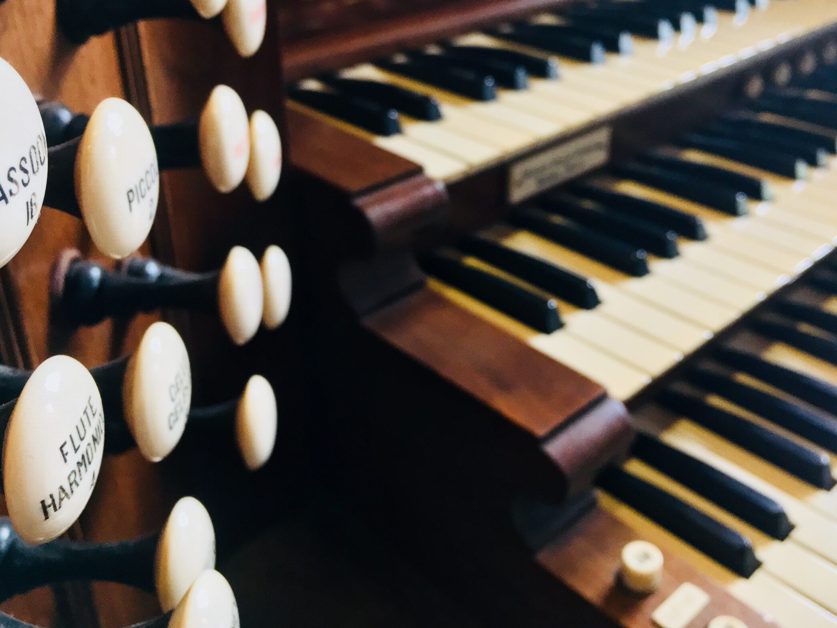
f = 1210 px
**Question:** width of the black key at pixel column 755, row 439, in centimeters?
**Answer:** 0.9 centimeters.

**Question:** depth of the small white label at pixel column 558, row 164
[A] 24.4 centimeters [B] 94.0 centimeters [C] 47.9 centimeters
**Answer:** C

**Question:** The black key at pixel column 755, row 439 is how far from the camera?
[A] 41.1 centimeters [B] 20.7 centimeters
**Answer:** A

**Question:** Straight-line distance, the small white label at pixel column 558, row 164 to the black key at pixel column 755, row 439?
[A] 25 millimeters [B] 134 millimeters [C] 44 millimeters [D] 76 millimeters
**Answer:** B

